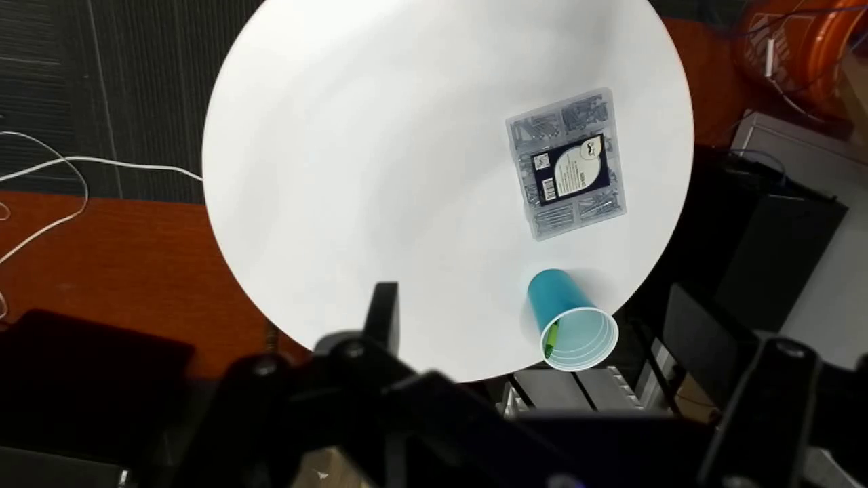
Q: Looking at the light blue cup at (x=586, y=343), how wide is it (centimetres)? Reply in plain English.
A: For the light blue cup at (x=586, y=343), the width is 8.4 cm.
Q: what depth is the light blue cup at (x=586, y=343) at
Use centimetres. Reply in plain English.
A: Relative to the camera, the light blue cup at (x=586, y=343) sits at a depth of 63.5 cm.
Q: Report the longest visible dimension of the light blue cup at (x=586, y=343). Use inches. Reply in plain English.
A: In real life, the light blue cup at (x=586, y=343) is about 5.0 in long.
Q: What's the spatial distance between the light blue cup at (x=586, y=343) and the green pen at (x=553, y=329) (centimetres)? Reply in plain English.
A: The Euclidean distance from the light blue cup at (x=586, y=343) to the green pen at (x=553, y=329) measures 5.3 cm.
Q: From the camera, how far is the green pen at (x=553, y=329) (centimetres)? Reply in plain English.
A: The range from the camera to the green pen at (x=553, y=329) is 61.9 cm.
